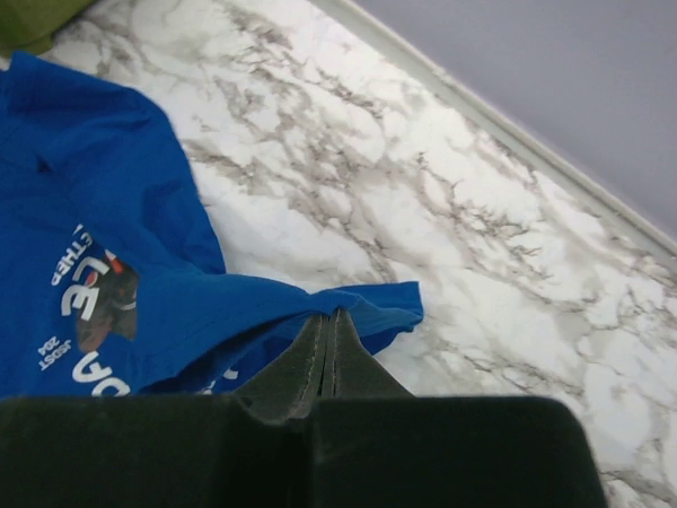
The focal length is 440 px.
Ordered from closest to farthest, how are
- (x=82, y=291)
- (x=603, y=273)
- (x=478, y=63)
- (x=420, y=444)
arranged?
(x=420, y=444) → (x=82, y=291) → (x=603, y=273) → (x=478, y=63)

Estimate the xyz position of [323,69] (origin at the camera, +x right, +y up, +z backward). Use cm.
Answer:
(-1.8, 22.3, -53.7)

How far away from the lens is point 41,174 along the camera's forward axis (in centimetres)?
46.4

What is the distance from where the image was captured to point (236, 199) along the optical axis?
18.78 inches

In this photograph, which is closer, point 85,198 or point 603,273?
point 85,198

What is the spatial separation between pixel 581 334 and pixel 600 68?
26.7 cm

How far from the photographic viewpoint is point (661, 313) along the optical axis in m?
0.467

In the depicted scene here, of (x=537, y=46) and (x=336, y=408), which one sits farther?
(x=537, y=46)

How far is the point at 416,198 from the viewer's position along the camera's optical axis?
19.36 inches

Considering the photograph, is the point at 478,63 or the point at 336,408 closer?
the point at 336,408

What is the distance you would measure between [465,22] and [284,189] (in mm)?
272

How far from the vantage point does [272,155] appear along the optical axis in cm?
49.6

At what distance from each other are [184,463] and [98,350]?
448 millimetres

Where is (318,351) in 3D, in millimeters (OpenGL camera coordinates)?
(-5, -23, -106)

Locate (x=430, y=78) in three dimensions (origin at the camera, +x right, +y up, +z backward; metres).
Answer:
(0.113, 0.216, -0.544)

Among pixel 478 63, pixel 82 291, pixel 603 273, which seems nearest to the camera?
pixel 82 291

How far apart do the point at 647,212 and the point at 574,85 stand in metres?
0.177

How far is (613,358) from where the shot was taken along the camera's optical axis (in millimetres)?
448

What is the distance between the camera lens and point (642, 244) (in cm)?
49.2

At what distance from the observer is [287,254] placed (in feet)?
1.514

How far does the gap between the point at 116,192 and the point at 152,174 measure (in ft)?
0.128

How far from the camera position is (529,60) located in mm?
468

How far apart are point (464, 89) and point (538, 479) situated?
1.886ft
